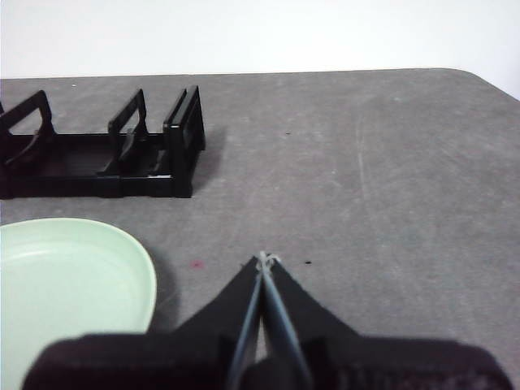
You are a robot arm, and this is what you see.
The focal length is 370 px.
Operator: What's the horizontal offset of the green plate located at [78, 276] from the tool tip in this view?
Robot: 14 cm left
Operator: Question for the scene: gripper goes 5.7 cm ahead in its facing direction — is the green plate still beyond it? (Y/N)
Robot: Y
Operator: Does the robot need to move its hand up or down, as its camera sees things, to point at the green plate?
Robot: Down
